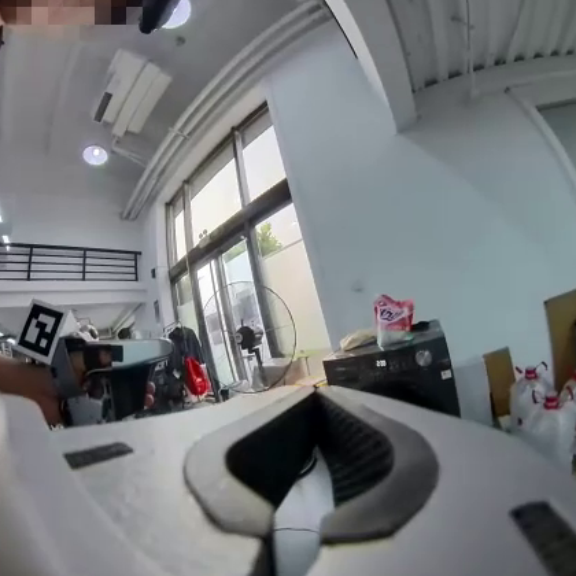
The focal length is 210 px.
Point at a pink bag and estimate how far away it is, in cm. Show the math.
Pixel: (392, 312)
Opposite edges: (375, 322), (412, 322)
Size in pixels = 412 - 375 = 37 px
True size ~ 17.9 cm
Distance from the camera = focal length * true size / size in pixels = 210 * 17.9 / 37 = 101.6 cm
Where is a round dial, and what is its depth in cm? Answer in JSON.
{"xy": [424, 358], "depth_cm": 77.2}
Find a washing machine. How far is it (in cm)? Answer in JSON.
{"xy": [392, 364], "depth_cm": 84.4}
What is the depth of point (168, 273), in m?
3.928
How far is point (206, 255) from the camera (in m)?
3.254
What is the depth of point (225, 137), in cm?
309.3
